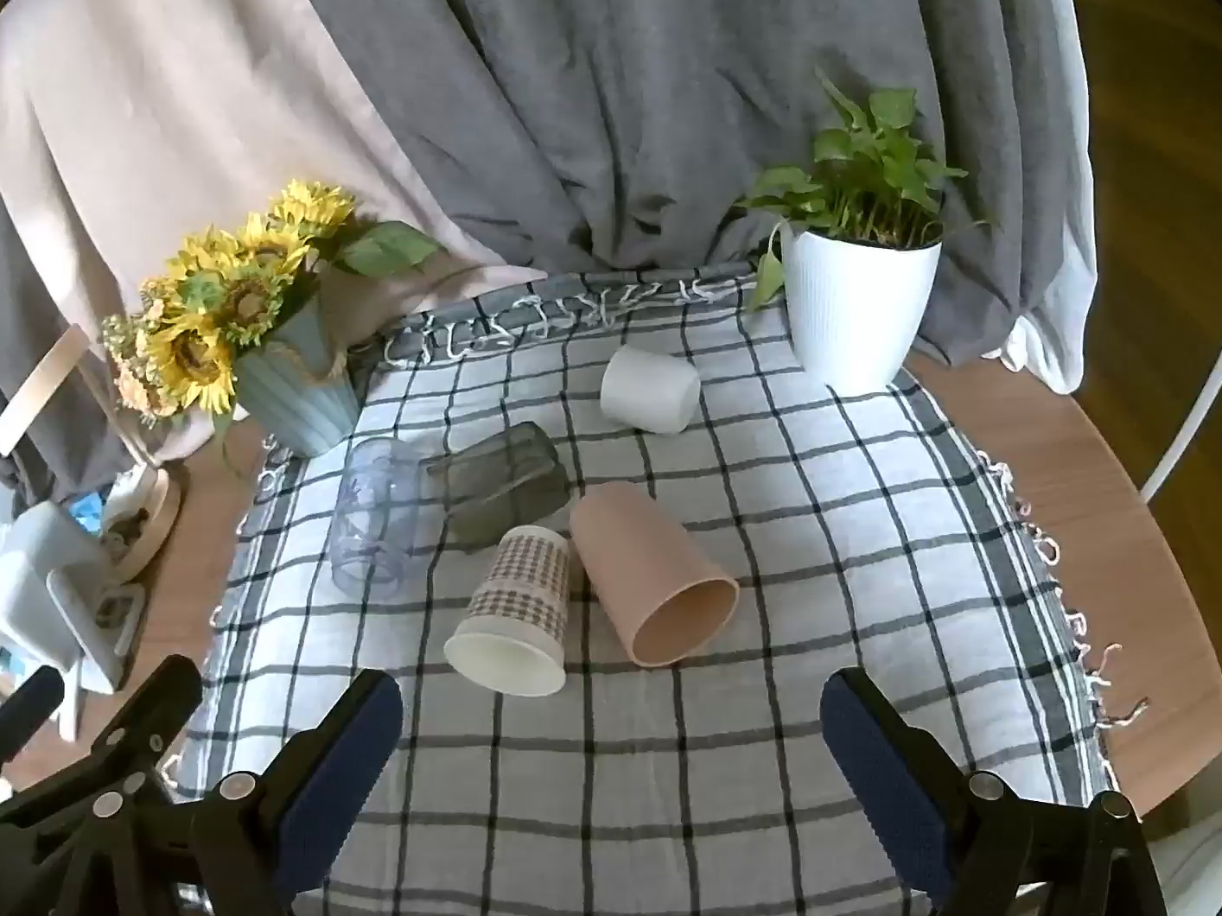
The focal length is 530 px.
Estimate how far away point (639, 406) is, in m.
0.412
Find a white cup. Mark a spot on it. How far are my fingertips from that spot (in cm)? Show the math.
Where the fingertips would meet: pixel (614, 669), depth ≈ 12.9 cm
White cup: pixel (647, 391), depth ≈ 40.5 cm
Forward = object depth - fingertip depth = 40.5 - 12.9 = 27.6 cm
Right of the fingertips ≈ 2.8 cm
Down from the fingertips ≈ -13.9 cm
Straight-line distance = sqrt(forward^2 + right^2 + down^2) = sqrt(27.6^2 + 2.8^2 + (-13.9)^2) = 31.0 cm
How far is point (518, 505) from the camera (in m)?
0.386
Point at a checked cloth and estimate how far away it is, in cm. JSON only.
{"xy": [633, 828], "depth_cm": 26.4}
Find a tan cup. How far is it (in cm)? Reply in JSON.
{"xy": [633, 543], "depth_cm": 30.6}
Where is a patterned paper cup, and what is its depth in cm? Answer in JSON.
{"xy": [508, 640], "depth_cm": 27.6}
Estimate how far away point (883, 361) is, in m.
0.408
